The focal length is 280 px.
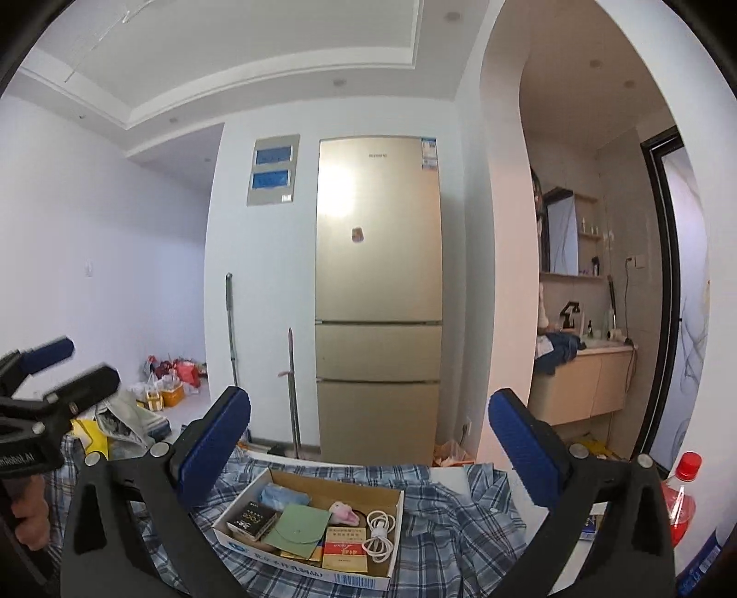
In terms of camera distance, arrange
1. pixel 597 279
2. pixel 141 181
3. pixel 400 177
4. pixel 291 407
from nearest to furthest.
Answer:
pixel 400 177
pixel 291 407
pixel 597 279
pixel 141 181

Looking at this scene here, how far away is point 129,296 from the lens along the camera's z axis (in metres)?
2.13

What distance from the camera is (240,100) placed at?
4.941 feet

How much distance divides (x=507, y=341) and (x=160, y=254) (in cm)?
336.4

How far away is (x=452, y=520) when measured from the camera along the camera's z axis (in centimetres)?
31.7

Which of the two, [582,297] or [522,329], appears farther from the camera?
[582,297]

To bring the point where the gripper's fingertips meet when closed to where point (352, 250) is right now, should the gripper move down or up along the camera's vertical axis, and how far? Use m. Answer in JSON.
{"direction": "up", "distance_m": 0.267}

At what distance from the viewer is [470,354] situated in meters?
1.50

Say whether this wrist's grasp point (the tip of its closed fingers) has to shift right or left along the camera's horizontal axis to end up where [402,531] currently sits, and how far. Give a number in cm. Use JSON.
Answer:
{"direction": "right", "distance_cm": 5.2}

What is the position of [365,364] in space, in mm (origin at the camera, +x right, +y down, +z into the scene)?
(-5, 235, 1150)

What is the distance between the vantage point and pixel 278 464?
495mm

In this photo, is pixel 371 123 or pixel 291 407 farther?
pixel 371 123

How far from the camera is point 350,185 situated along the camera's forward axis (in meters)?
1.12

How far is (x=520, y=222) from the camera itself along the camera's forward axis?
1.15 m

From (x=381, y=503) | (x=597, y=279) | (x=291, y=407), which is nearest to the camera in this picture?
(x=381, y=503)

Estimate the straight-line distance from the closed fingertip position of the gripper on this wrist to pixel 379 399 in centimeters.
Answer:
108.0

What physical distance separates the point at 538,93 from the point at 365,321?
171.5 centimetres

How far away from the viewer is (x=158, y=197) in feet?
7.80

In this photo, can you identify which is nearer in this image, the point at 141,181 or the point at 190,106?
the point at 190,106

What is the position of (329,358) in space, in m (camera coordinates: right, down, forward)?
(-0.157, 0.211, 1.161)

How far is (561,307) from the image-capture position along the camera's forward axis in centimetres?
155.1

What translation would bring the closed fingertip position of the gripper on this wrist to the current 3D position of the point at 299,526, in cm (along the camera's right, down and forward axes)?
(-9.6, 27.2, 17.4)

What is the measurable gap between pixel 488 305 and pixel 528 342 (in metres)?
0.27

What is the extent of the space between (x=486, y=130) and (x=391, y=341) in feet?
3.76

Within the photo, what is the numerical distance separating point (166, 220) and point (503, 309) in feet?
11.15

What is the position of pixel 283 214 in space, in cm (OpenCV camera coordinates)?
(-52.9, -58.7, 165.9)

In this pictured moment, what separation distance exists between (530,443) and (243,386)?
1.94m
